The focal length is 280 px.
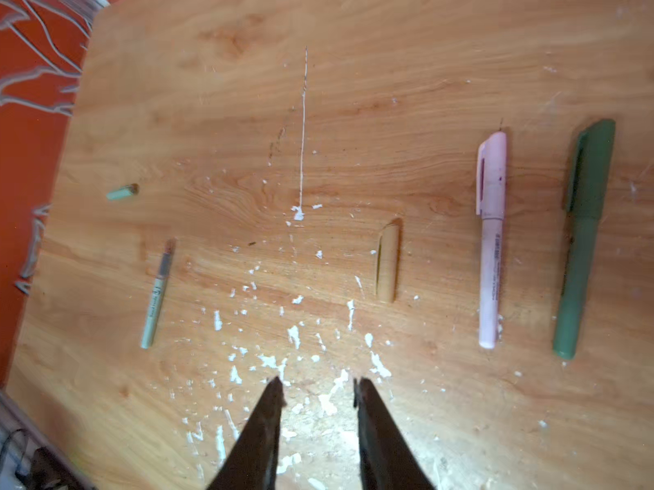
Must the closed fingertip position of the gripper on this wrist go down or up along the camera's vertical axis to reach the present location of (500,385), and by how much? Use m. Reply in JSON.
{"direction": "down", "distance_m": 0.038}

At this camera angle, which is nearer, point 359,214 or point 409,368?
point 409,368

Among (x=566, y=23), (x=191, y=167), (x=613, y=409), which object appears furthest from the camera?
(x=191, y=167)

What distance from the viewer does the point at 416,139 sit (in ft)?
0.752

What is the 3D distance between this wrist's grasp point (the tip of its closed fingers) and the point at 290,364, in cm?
16.9

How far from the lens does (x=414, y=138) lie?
23.0 cm

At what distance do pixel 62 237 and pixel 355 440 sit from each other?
57.1cm

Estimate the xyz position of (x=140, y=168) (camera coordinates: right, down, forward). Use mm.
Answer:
(-276, -106, 396)

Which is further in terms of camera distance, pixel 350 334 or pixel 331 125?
pixel 331 125

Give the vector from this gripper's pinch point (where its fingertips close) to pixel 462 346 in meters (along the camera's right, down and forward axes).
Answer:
(0.099, 0.019, 0.102)

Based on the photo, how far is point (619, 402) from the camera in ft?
0.533

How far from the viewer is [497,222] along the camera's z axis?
0.619 ft

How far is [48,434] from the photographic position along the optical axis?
405mm

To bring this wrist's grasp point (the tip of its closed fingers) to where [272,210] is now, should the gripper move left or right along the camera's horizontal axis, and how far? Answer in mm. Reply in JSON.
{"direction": "left", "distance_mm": 54}

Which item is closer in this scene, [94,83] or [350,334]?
[350,334]

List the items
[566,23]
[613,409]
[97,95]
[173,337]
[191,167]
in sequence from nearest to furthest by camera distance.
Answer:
[613,409], [566,23], [173,337], [191,167], [97,95]

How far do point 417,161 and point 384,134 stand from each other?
40 mm

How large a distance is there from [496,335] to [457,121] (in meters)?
0.151

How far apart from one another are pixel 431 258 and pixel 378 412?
0.155 m

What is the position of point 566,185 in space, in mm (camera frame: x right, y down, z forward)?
(158, -37, 184)

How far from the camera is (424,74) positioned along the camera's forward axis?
23.4 cm

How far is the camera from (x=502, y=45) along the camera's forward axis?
210mm

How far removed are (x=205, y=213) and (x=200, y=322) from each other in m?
0.118

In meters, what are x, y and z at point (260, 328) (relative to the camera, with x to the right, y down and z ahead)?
(-0.065, 0.077, 0.270)

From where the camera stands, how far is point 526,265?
0.617 feet

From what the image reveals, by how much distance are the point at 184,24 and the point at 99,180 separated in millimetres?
270

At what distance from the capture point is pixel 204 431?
28.4cm
